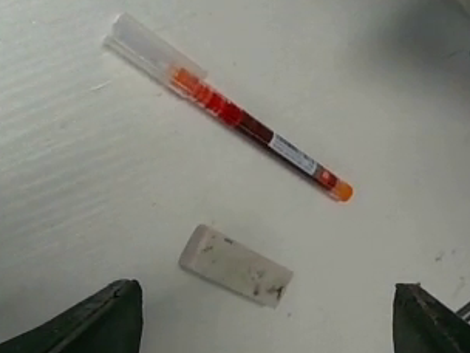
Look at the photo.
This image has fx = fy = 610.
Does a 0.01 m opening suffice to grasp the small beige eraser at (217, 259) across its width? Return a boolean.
False

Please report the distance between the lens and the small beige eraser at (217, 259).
275 mm

